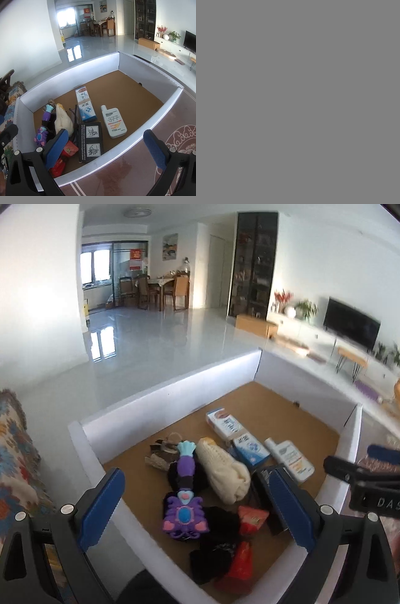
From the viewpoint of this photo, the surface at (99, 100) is 0.34 metres away.
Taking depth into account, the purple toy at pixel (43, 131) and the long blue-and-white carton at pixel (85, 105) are 0.15 metres apart.
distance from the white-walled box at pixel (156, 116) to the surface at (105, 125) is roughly 0.15 metres
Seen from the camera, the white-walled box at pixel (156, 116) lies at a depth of 0.15 metres.
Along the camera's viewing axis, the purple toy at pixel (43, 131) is 0.22 metres out.
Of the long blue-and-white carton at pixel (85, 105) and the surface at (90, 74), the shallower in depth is the long blue-and-white carton at pixel (85, 105).
